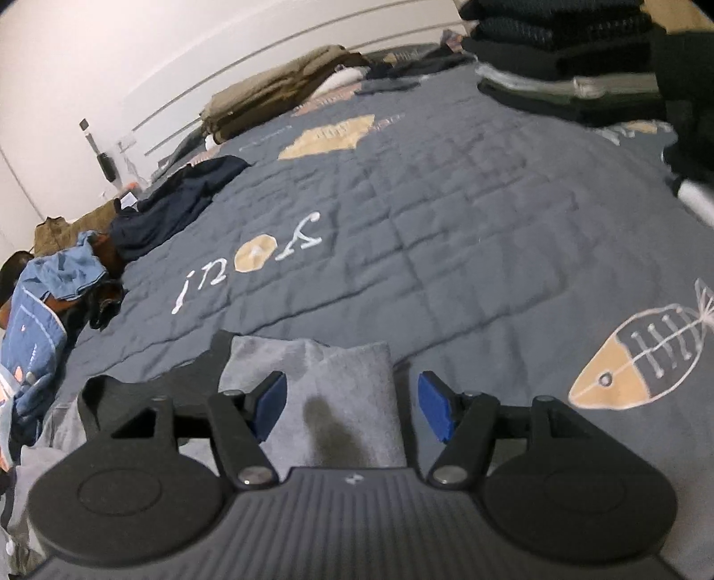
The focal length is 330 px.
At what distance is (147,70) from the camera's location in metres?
1.143

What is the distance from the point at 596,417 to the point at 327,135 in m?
0.696

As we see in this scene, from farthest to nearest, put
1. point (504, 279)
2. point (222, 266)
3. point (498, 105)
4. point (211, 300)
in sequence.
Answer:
point (498, 105) > point (222, 266) > point (211, 300) > point (504, 279)

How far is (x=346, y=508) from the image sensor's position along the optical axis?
49 mm

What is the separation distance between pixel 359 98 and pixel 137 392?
91.7 centimetres

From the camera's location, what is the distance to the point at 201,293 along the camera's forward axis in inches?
14.01

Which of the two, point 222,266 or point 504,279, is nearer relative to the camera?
point 504,279

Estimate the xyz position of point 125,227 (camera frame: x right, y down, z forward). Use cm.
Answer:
(-49.9, -15.8, 59.3)

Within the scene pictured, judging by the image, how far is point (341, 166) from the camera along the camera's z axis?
0.477 meters

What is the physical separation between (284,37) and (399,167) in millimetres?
1299

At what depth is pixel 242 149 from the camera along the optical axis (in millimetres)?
877

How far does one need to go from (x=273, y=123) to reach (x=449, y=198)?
0.943 metres

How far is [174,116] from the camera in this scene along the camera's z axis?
130.3 centimetres

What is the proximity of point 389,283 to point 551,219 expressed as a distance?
14.7 cm

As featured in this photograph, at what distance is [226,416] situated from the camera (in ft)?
0.259

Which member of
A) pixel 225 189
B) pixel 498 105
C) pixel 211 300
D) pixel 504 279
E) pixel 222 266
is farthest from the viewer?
pixel 225 189

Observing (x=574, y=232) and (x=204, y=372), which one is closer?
(x=574, y=232)

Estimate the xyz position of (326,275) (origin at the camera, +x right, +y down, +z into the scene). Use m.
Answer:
(-0.024, -0.021, 0.295)

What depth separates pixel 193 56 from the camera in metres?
1.127

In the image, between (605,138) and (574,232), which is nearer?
(574,232)

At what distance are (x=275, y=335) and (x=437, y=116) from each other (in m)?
0.477

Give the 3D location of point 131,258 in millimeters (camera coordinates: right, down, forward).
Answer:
(-441, -82, 554)

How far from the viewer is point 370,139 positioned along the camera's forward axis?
530 mm
